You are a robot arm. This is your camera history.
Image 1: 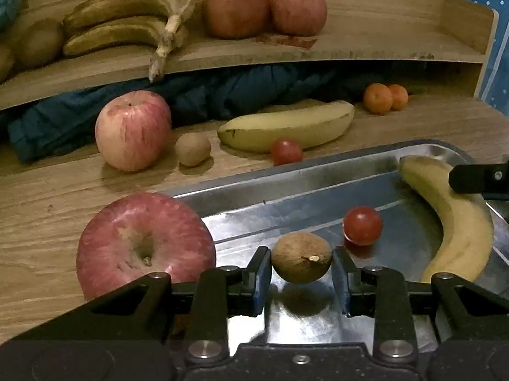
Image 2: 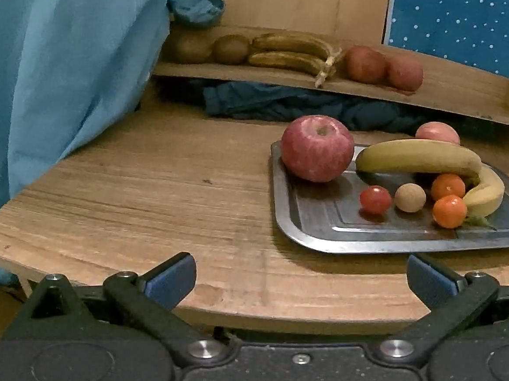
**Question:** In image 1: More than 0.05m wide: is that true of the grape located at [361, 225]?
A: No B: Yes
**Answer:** A: No

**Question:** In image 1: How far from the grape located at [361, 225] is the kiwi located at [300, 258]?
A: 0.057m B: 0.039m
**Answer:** A: 0.057m

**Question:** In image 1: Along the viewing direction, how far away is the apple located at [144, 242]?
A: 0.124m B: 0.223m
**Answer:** A: 0.124m

